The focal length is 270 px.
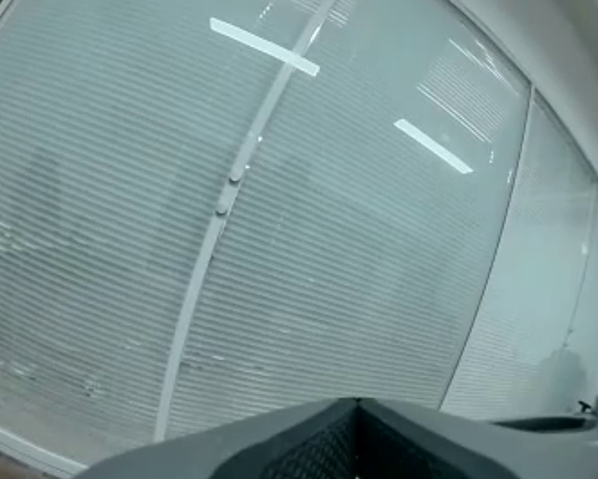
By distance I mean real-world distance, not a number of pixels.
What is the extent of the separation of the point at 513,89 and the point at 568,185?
0.834 metres

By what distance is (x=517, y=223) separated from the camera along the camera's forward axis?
1185 millimetres

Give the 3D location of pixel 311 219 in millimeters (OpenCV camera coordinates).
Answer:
(42, -68, 931)

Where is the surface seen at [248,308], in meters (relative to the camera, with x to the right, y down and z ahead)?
(-0.170, 0.224, 0.889)

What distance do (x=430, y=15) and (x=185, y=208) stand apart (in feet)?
4.558

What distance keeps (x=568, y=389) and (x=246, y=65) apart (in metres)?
3.293

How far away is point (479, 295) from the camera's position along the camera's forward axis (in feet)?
3.711

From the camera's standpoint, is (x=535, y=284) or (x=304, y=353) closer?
(x=304, y=353)

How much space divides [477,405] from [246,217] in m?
1.565

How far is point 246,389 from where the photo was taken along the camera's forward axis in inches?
35.02

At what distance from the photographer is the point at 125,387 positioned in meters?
0.806

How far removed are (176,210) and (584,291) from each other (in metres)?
2.815

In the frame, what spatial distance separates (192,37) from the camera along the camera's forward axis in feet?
2.699

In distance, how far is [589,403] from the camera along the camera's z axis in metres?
1.711

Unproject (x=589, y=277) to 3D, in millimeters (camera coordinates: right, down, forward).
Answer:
(2411, 282, 1484)

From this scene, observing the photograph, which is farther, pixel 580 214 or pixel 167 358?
pixel 580 214

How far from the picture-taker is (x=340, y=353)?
0.965 m

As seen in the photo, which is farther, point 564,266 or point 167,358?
point 564,266

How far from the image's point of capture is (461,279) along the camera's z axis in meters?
1.095

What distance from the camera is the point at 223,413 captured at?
0.872 m

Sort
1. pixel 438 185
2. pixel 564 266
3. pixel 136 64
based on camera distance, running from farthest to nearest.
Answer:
pixel 564 266 → pixel 438 185 → pixel 136 64

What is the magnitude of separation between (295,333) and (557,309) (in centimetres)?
186.1

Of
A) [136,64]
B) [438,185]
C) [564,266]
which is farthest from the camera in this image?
[564,266]
